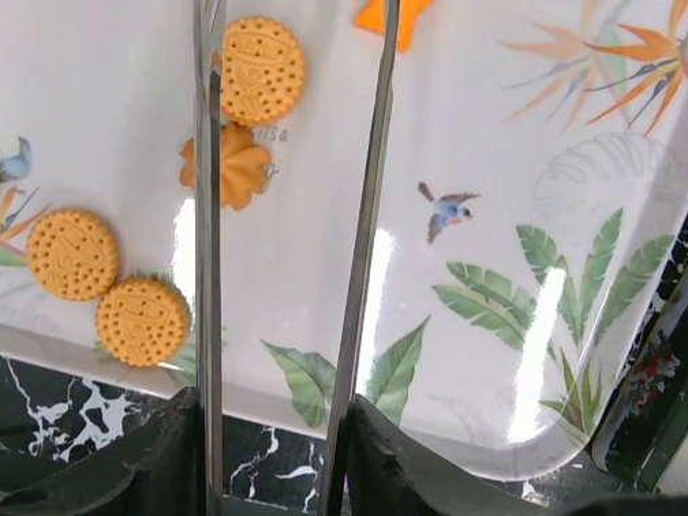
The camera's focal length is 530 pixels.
(1) How far off is the orange cookie @ (x=71, y=246) from the leaf-print tray @ (x=553, y=130)?
A) 152.8 centimetres B) 83.2 centimetres C) 45.3 centimetres D) 24.7 centimetres
Solution: D
(2) How wide do my fingers need to spread to hold the orange cookie @ (x=71, y=246)?
A) 4.7 centimetres B) 8.8 centimetres
Solution: A
(3) I'd like the distance from the camera to the leaf-print tray @ (x=553, y=130).
A) 43.4 centimetres B) 72.2 centimetres C) 26.0 centimetres D) 15.6 centimetres
Solution: C
